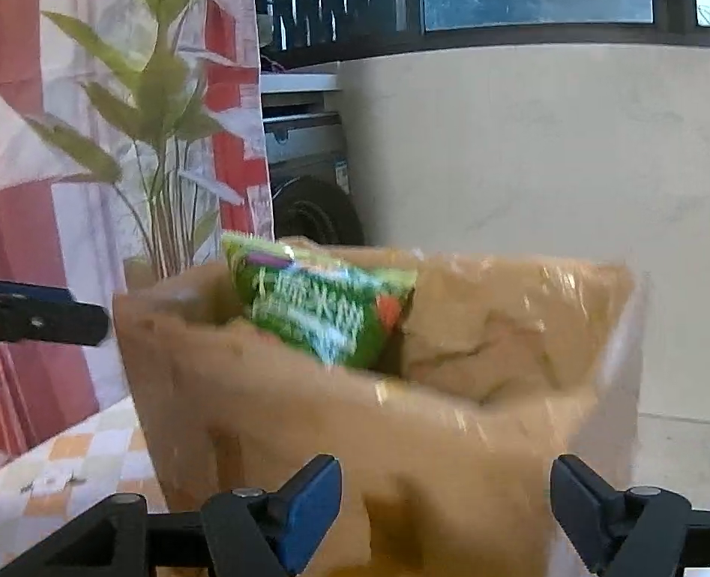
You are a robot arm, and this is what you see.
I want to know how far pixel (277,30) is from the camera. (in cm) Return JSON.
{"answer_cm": 177.5}
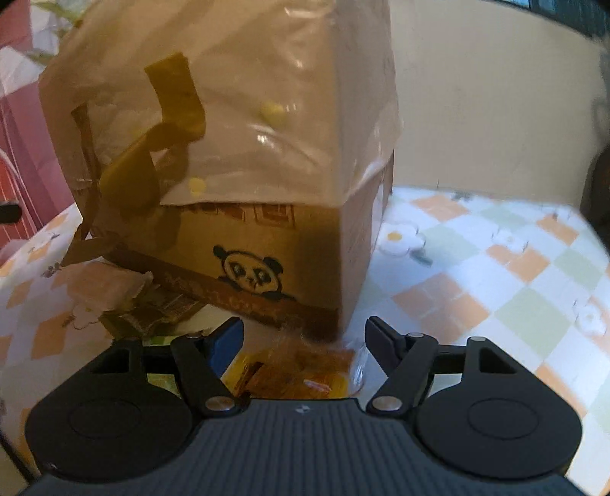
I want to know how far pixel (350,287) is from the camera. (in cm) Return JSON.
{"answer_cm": 16.1}
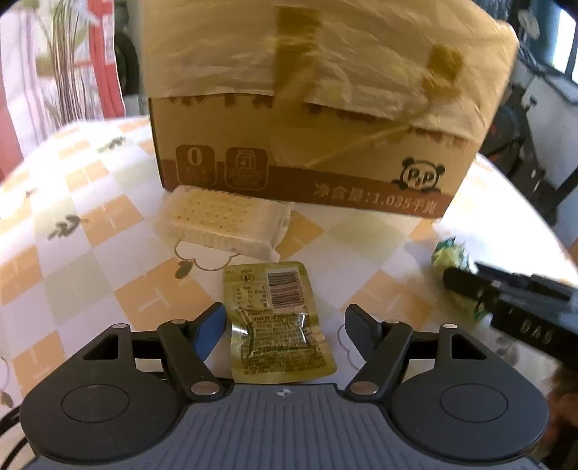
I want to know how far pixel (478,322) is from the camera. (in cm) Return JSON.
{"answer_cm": 17.4}
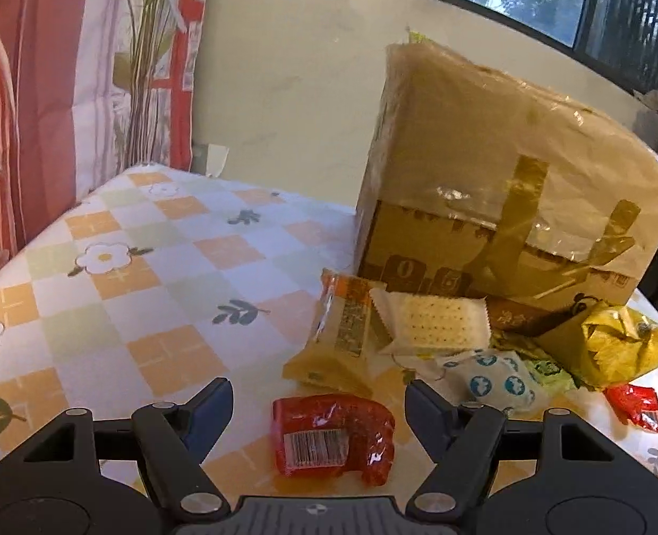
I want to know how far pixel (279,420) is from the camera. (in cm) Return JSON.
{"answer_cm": 22.1}
